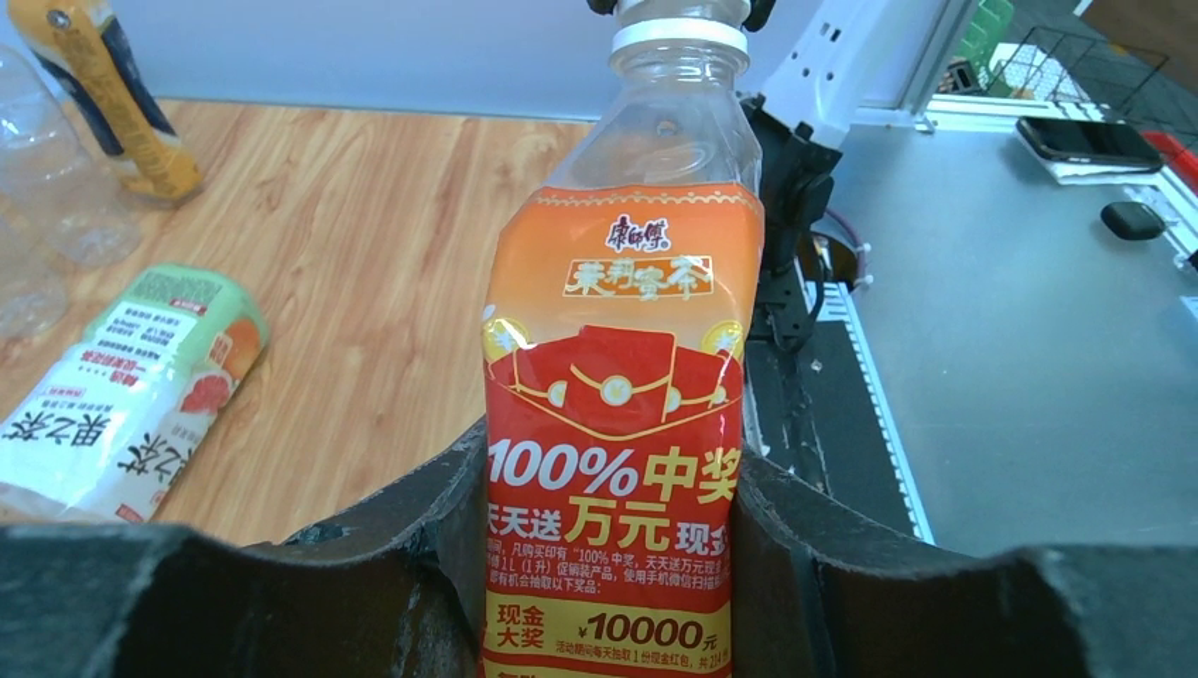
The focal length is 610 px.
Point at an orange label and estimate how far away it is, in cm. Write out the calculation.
Location: (626, 262)
Edges: (490, 430), (740, 432)
Size in the image = sqrt((740 - 490)^2 + (432 - 430)^2) = 250 px
Physical size ≈ 3.8 cm
Depth = focal length * physical size / size in the image = 610 * 3.8 / 250 = 9.3 cm
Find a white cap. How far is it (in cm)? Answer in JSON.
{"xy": [701, 34], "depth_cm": 11.3}
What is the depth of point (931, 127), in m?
0.753
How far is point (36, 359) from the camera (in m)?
0.463
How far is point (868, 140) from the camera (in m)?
0.732
